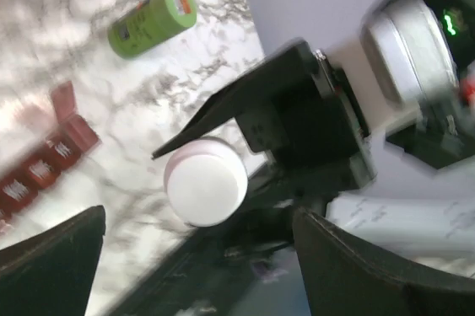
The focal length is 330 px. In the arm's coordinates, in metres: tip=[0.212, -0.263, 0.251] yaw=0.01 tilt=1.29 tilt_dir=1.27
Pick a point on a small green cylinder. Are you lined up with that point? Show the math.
Small green cylinder: at (168, 13)
Where the gripper would land if it went straight down: (20, 242)
Error right in the picture ≈ 0.074 m
Error up in the picture ≈ 0.236 m
Picture right, in the arm's axes = (cos(yaw), sin(yaw)) = (cos(0.01), sin(0.01)) = (1.000, 0.010)
Picture up, in the arm's axes = (-sin(yaw), cos(yaw)) = (-0.010, 1.000)
Move = error right × picture right + error up × picture up = 0.074 × (1.000, 0.010) + 0.236 × (-0.010, 1.000) = (0.072, 0.237) m
New position = tip + move = (0.212, -0.263) + (0.072, 0.237) = (0.284, -0.026) m
Distance to move = √(0.072² + 0.237²) = 0.248 m
Lined up (within 0.02 m)? 0.248 ≥ 0.02, so no
